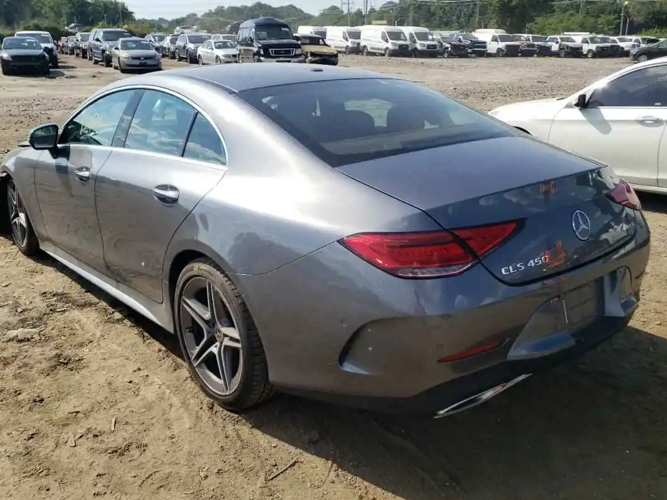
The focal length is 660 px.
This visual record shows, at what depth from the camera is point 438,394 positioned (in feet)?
8.06

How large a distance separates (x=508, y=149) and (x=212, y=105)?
144 cm

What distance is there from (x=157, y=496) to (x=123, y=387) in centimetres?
95

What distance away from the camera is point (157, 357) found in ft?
12.5

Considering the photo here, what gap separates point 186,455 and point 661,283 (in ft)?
11.7

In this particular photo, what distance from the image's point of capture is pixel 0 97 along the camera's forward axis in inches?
753

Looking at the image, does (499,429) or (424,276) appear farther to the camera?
(499,429)

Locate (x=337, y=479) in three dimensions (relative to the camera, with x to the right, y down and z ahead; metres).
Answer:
(0.02, 0.97, 2.77)

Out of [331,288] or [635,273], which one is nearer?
[331,288]

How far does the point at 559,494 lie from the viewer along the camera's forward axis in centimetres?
261

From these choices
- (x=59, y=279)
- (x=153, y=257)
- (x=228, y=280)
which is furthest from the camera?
(x=59, y=279)

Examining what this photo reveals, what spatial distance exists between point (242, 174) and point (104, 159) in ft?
4.37

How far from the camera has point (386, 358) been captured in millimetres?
2430

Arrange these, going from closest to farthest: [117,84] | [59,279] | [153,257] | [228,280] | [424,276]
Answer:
[424,276], [228,280], [153,257], [117,84], [59,279]

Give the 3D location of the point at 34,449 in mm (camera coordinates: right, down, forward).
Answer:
(-1356, 906, 3003)

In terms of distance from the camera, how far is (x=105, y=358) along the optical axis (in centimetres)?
381

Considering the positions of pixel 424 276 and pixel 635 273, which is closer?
pixel 424 276

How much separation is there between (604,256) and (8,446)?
277cm

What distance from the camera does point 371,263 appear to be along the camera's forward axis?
2.39m

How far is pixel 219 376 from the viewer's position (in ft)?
10.7

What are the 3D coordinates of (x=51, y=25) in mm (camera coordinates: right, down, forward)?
(-30478, -24285, 72984)

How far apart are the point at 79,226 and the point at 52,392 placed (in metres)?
1.16

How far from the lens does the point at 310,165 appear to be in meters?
2.77
